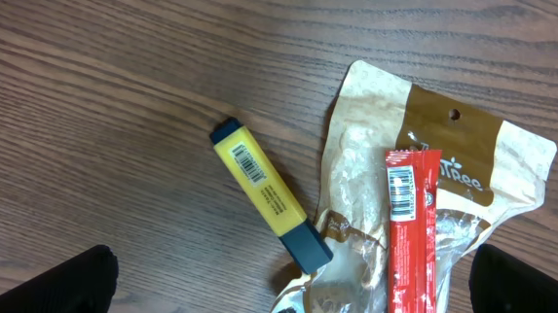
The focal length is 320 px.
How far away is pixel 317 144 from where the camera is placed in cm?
22.0

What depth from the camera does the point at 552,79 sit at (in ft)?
0.69

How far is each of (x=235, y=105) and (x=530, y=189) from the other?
0.675 feet

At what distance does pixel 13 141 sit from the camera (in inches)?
8.64

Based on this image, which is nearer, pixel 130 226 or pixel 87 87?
pixel 87 87

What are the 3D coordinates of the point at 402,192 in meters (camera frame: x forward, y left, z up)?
(0.185, -0.073, -0.022)

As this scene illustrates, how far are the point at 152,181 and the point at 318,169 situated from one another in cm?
11.8

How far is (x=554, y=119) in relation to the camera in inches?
8.50

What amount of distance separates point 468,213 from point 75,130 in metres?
0.27

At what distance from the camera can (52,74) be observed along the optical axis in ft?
0.69

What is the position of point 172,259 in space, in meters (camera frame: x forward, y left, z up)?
(0.239, 0.080, -0.077)

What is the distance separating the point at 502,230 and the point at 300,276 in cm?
15.7

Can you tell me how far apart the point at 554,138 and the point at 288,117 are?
191 millimetres

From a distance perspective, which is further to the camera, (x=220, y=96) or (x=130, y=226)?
(x=130, y=226)

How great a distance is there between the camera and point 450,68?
0.21 metres

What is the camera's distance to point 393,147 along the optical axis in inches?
7.71

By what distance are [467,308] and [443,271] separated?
68 millimetres

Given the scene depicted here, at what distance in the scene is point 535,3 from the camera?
0.20 meters

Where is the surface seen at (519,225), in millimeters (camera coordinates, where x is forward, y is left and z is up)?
(233, -182, -52)

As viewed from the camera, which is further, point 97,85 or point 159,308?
point 159,308

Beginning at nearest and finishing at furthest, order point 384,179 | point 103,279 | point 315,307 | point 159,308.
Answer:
point 103,279, point 384,179, point 315,307, point 159,308

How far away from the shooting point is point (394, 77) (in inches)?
8.23

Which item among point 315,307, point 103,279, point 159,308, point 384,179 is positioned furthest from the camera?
point 159,308
